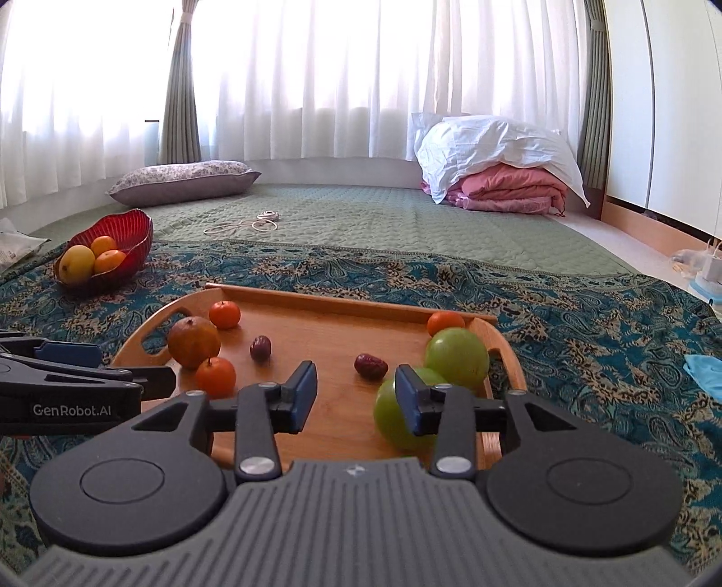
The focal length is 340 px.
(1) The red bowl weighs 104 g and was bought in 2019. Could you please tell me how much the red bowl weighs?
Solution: 104 g
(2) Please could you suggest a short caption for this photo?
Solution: Robot gripper facing assorted fruit
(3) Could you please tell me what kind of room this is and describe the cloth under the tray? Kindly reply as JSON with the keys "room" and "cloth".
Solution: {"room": "bedroom", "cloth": "dark blue-green with a paisley pattern"}
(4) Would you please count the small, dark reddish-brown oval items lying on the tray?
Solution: There are two of them.
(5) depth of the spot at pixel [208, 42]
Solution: Looks like 137.5 cm.
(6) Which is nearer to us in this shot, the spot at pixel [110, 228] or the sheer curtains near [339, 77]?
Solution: The spot at pixel [110, 228] is closest.
